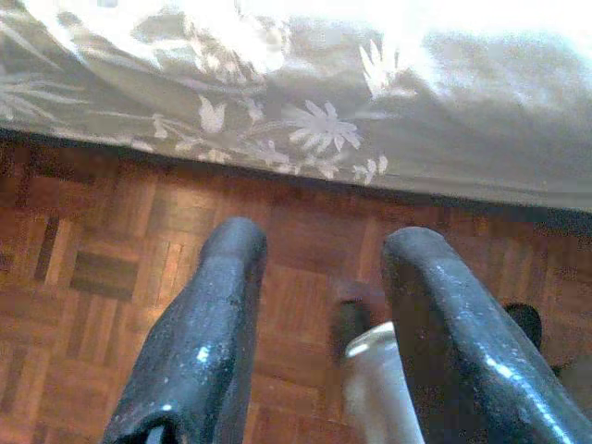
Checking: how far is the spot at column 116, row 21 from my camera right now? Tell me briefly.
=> Maybe 0.301 metres.
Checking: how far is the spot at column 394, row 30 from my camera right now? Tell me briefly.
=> Maybe 0.270 metres.
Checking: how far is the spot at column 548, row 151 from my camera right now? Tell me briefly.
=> Maybe 0.307 metres.
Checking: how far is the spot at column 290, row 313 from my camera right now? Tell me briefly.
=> Maybe 0.678 metres.
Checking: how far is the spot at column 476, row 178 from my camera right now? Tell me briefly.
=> Maybe 0.378 metres.
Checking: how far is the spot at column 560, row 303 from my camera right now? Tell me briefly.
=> Maybe 0.638 metres.
